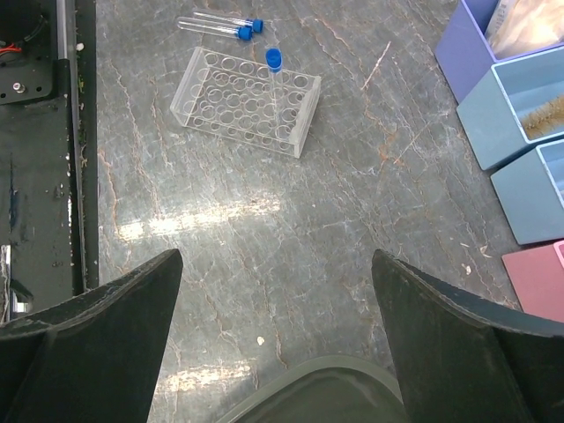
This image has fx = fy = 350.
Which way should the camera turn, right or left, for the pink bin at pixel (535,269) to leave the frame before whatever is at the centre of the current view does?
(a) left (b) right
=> (a)
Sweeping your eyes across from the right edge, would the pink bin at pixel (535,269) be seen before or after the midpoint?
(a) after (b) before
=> (b)
